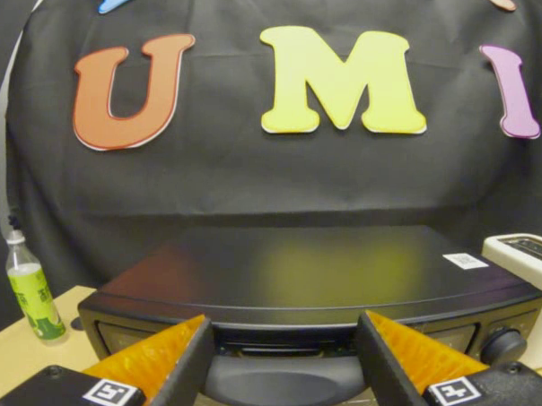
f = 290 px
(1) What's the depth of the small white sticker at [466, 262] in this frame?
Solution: 19.7 cm.
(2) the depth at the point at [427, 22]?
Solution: 50.5 cm.
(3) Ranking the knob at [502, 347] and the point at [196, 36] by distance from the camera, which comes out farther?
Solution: The point at [196, 36].
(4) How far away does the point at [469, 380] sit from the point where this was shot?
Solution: 5.7 cm.
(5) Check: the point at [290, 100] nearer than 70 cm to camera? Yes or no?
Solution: Yes.
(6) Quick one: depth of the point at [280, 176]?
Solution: 51.1 cm.
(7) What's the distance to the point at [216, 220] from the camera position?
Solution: 50.9 cm.
